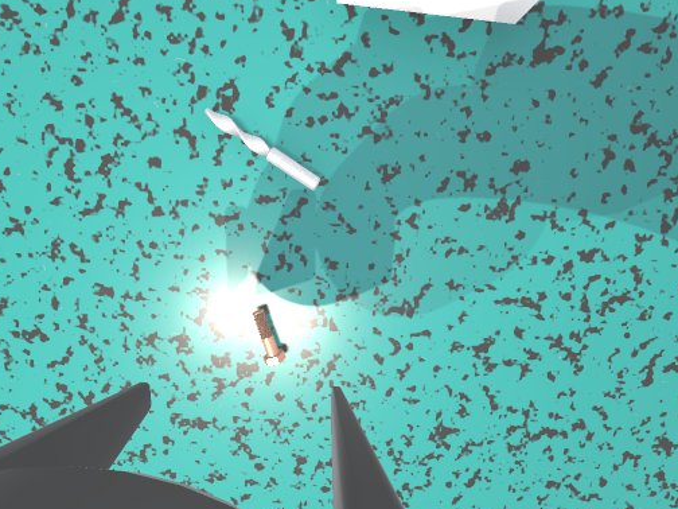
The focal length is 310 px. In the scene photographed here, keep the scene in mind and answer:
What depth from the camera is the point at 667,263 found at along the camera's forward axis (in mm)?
202

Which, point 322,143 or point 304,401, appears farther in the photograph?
point 304,401

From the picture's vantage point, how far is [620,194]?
0.642 feet

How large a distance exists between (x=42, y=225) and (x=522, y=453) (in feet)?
1.158

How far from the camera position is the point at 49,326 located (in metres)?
0.192

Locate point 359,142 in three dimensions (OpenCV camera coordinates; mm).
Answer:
(12, -65, 186)

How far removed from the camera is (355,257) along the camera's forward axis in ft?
0.637

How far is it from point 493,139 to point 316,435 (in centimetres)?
22.2

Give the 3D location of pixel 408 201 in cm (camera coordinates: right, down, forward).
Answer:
(4.2, -3.1, 19.1)

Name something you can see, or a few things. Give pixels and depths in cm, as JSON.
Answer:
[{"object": "bolt", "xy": [268, 340], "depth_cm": 18.8}]

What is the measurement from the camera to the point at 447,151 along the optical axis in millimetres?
188

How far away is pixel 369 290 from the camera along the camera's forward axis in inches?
7.76

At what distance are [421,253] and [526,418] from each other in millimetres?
138

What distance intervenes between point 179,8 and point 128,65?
0.042 metres

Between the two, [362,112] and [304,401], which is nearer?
[362,112]

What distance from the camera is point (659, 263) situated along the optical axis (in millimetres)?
202

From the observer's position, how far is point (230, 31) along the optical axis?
17.6cm
